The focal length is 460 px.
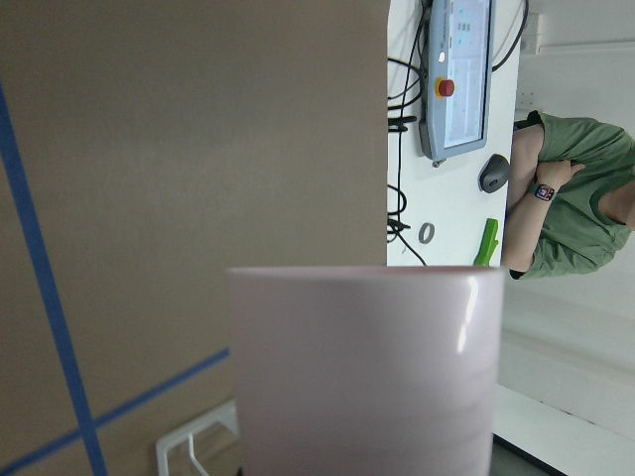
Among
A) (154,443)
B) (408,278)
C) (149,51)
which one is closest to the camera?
(408,278)

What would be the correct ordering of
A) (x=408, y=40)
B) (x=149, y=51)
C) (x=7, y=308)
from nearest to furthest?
(x=7, y=308)
(x=149, y=51)
(x=408, y=40)

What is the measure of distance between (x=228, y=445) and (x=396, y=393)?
0.404 meters

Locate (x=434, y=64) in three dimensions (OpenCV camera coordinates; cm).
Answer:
(18.8, -28.0, 74.8)

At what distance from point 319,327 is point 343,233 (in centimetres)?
42.2

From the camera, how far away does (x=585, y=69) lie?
203.8cm

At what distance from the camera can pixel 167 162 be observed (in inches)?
13.97

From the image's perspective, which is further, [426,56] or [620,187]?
[620,187]

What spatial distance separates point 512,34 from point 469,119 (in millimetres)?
295

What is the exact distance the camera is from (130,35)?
0.315 m

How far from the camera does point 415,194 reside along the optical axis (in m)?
0.842

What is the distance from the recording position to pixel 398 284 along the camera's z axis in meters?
0.116

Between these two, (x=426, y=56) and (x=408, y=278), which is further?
(x=426, y=56)

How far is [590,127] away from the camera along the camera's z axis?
113.8 cm

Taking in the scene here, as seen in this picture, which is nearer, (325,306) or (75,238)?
(325,306)

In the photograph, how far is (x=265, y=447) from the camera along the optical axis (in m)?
0.130

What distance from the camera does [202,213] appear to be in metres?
0.388

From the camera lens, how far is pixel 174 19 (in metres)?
0.336

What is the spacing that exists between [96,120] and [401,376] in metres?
0.281

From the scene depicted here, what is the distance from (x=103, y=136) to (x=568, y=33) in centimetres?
228.6

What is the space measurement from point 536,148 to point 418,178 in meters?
0.509

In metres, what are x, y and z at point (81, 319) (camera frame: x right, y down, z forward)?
(-0.171, 0.060, 0.330)

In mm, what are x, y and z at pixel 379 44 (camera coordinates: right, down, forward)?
(69, -217, 517)
